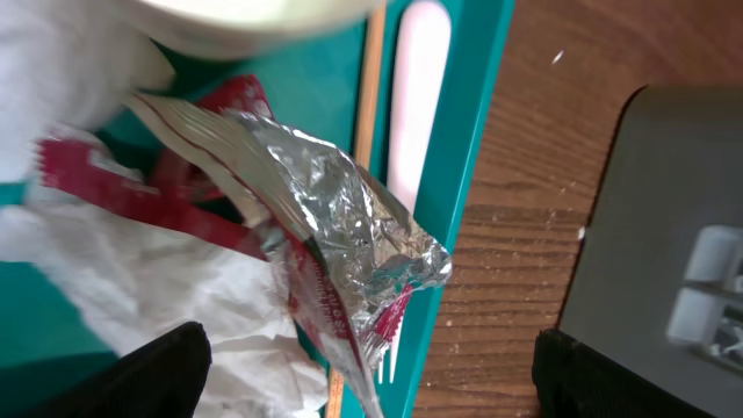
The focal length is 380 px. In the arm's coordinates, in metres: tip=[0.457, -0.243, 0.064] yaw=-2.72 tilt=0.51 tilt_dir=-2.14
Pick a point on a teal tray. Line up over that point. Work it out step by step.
Teal tray: at (308, 73)
Where the gripper would land: (365, 339)
Error right in the image: about 0.004 m
Error up in the image: about 0.074 m
Image right, in the arm's axes = (cos(yaw), sin(yaw)) = (cos(-2.72), sin(-2.72)) = (-0.912, -0.409)
Image up, in the arm's axes = (-sin(yaw), cos(yaw)) = (0.409, -0.912)
Move = error right * image right + error up * image up = 0.004 * (-0.912, -0.409) + 0.074 * (0.409, -0.912) = (0.027, -0.069) m
Target = tip + move = (0.457, -0.243) + (0.027, -0.069) = (0.484, -0.312) m
Length of the move = sqrt(0.027^2 + (-0.069)^2) = 0.074 m
Lined up already (within 0.02 m)? 0.074 >= 0.02, so no
